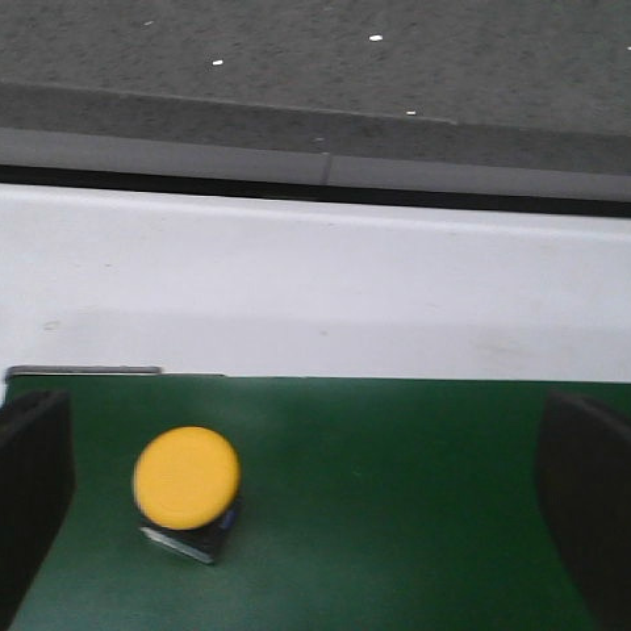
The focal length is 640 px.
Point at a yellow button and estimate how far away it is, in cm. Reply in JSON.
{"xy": [187, 467], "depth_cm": 24.4}
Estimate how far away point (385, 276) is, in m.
0.467
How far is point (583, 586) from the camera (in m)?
0.085
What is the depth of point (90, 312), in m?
0.422
